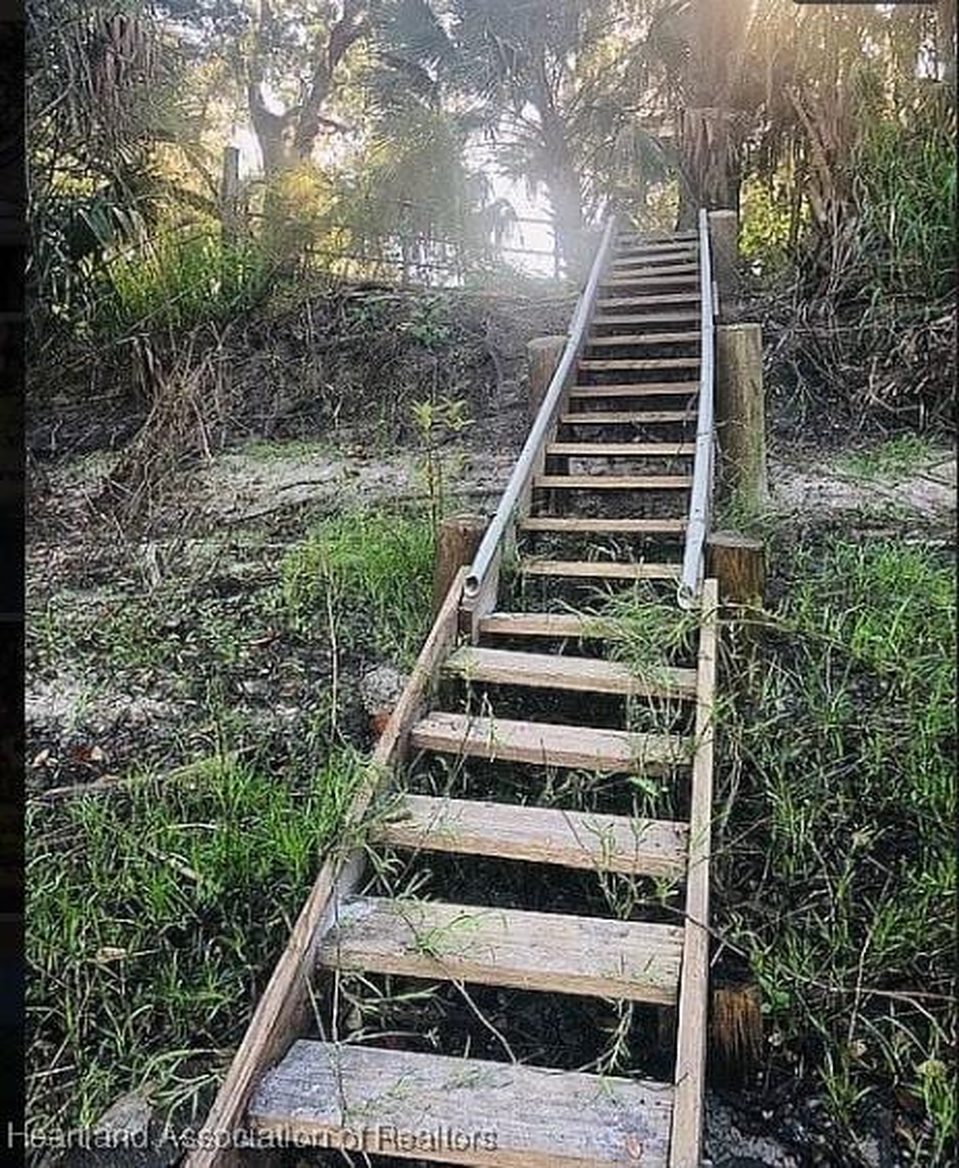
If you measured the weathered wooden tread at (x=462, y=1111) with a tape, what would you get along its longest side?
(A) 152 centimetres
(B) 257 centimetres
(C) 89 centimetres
(C)
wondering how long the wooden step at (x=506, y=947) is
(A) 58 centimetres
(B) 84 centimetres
(B)
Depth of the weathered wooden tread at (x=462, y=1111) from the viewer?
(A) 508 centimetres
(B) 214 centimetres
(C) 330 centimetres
(C)
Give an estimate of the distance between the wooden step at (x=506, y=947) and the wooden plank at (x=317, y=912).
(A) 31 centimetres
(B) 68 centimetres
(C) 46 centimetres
(C)
